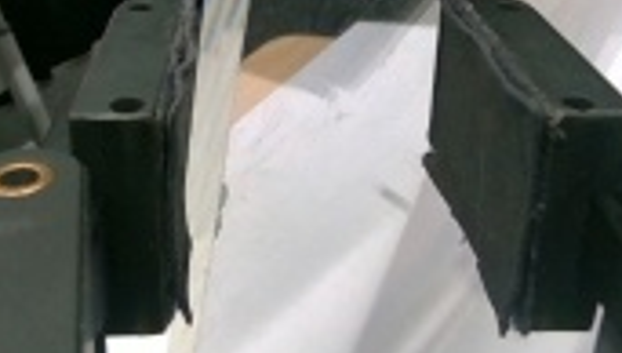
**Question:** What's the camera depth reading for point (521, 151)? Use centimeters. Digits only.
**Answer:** 8.7

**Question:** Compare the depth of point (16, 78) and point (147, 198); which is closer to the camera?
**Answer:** point (147, 198)

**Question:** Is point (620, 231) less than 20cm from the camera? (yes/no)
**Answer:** yes

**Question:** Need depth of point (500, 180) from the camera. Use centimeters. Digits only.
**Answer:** 9.4

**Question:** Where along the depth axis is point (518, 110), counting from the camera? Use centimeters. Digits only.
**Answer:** 8.7

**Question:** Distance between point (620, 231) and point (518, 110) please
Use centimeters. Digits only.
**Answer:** 1.6

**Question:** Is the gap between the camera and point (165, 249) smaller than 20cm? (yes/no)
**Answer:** yes

